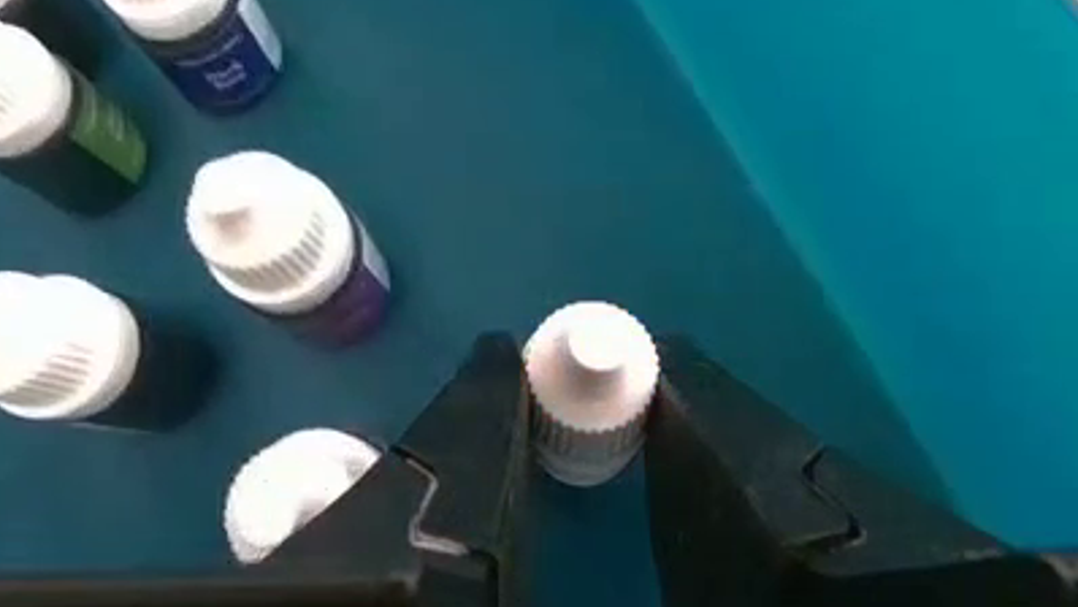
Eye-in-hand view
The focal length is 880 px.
> How wide must the gripper open to fit around the white-capped small bottle at pixel column 283, row 242?
1.8 cm.
> What's the z-distance of the white cap at pixel column 589, row 348 from the camera?
9.4 cm.
